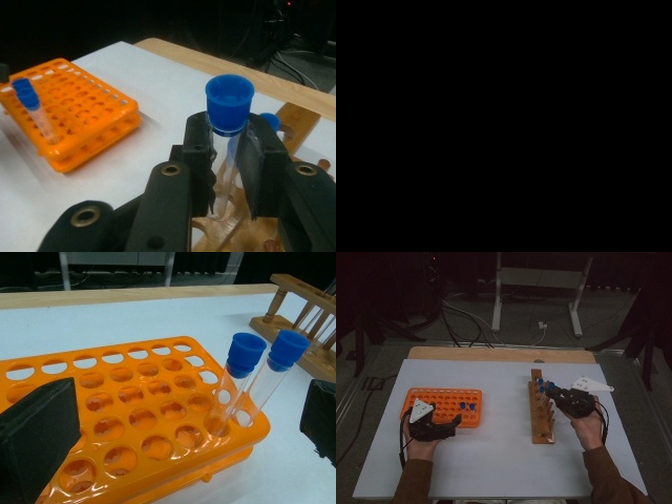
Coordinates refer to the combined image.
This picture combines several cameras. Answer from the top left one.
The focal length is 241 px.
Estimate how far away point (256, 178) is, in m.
0.079
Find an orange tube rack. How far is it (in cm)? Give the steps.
Position in the image: (71, 113)
Edges: (26, 134), (98, 79)
Apparent size = √((98 - 26)² + (134 - 79)²) = 91 px
True size ≈ 12.6 cm
Depth = focal length · true size / apparent size = 241 · 12.6 / 91 = 33.4 cm
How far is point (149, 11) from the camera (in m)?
1.463
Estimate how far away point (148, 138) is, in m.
0.338
